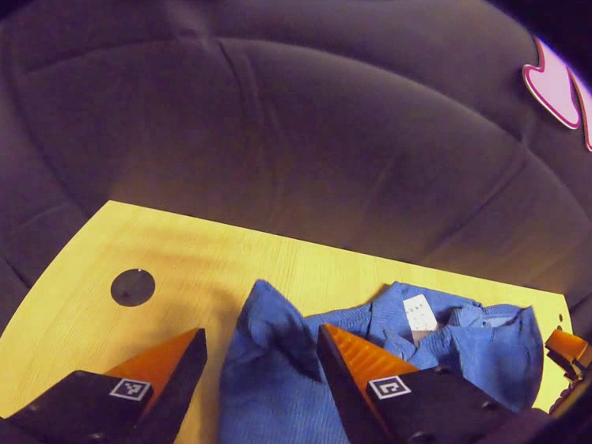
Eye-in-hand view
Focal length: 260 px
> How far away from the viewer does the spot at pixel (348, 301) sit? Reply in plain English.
12.4 inches from the camera.
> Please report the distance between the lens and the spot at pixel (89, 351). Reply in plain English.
Looks like 7.3 inches.
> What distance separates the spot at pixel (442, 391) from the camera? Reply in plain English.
Estimated at 2.3 inches.
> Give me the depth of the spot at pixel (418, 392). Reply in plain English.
The spot at pixel (418, 392) sits about 2.4 inches away.
